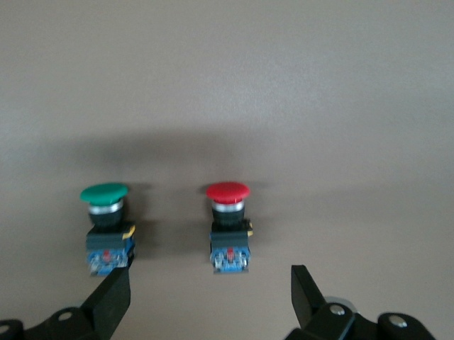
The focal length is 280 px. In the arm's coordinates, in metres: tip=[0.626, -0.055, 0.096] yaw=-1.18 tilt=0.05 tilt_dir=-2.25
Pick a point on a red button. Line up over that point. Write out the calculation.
Red button: pixel (224, 193)
Spot straight below the gripper: (213, 221)
Error right in the image ≈ 0.010 m
Error up in the image ≈ 0.027 m
Image right, in the arm's axes = (cos(yaw), sin(yaw)) = (cos(-1.18), sin(-1.18)) = (0.381, -0.925)
Image up, in the arm's axes = (-sin(yaw), cos(yaw)) = (0.925, 0.381)
Move = error right × image right + error up × image up = 0.010 × (0.381, -0.925) + 0.027 × (0.925, 0.381) = (0.029, 0.001) m
New position = tip + move = (0.626, -0.055) + (0.029, 0.001) = (0.655, -0.054) m
Distance to move = √(0.029² + 0.001²) = 0.029 m
Already lined up (within 0.02 m)? 0.029 ≥ 0.02, so no
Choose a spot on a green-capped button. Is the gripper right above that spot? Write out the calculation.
Green-capped button: pixel (106, 194)
Spot straight below the gripper: (213, 221)
Error right in the image ≈ -0.092 m
Error up in the image ≈ 0.029 m
Image right, in the arm's axes = (cos(yaw), sin(yaw)) = (cos(-1.18), sin(-1.18)) = (0.381, -0.925)
Image up, in the arm's axes = (-sin(yaw), cos(yaw)) = (0.925, 0.381)
Move = error right × image right + error up × image up = -0.092 × (0.381, -0.925) + 0.029 × (0.925, 0.381) = (-0.008, 0.096) m
New position = tip + move = (0.626, -0.055) + (-0.008, 0.096) = (0.618, 0.041) m
Distance to move = √((-0.008)² + 0.096²) = 0.096 m
Lined up (within 0.02 m)? 0.096 ≥ 0.02, so no
